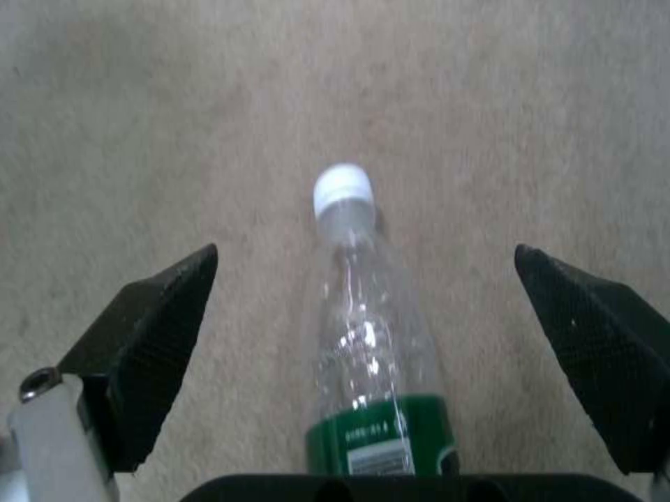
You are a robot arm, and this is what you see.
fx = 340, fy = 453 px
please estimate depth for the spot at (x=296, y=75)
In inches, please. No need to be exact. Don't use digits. Nine inches
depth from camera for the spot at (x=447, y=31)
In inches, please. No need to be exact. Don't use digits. Ten inches
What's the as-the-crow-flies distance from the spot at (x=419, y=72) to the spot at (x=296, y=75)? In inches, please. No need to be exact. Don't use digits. Three inches
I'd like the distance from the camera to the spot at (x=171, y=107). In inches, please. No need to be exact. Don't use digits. Nine inches
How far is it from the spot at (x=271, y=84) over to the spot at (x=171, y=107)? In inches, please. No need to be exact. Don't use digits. Three inches
